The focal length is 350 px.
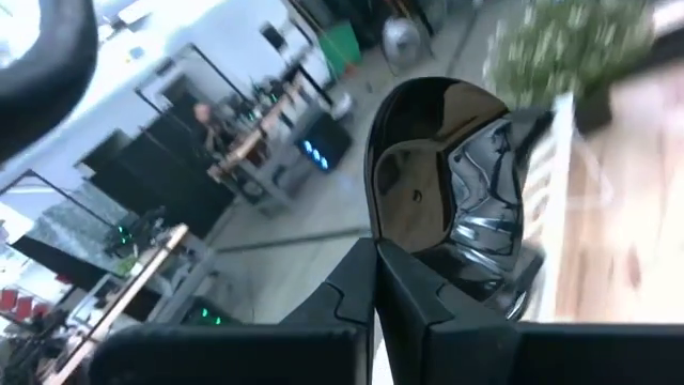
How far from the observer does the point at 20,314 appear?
8.079 feet

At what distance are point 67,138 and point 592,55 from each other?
402.9cm

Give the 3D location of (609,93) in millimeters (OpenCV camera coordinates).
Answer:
(372, -144, 480)

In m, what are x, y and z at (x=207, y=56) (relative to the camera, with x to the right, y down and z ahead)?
(-1.435, -1.475, 3.622)

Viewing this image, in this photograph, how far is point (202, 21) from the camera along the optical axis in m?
3.570

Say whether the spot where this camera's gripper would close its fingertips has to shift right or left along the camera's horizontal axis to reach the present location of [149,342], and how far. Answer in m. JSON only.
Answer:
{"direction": "left", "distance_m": 0.030}

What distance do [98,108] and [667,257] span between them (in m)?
4.090

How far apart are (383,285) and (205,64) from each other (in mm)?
4089

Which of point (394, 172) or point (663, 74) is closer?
point (394, 172)

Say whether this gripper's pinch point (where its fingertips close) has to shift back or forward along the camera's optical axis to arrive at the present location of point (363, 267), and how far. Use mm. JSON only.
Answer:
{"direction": "back", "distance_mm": 27}

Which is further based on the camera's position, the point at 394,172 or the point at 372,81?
the point at 372,81

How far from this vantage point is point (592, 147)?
19.64 inches

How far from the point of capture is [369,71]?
4.674 metres

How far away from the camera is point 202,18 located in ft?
11.702

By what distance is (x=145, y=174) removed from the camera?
3.495 m

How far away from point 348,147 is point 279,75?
1.238 metres

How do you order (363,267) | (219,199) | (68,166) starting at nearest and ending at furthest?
1. (363,267)
2. (68,166)
3. (219,199)

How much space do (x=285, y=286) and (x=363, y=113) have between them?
7.211ft

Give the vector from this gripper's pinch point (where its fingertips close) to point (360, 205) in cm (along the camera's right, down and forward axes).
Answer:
(11.5, 5.3, 255.2)

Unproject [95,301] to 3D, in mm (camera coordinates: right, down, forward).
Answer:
(-1780, 749, 2453)

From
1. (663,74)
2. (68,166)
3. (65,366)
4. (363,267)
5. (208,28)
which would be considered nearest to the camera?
(363,267)

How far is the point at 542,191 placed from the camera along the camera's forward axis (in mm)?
314

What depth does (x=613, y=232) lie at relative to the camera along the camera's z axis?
39.6cm

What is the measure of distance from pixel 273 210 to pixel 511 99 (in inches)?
145.07

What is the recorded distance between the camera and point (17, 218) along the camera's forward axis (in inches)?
114.87

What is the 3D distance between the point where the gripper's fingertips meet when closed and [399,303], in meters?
0.034

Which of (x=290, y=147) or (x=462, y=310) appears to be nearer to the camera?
(x=462, y=310)
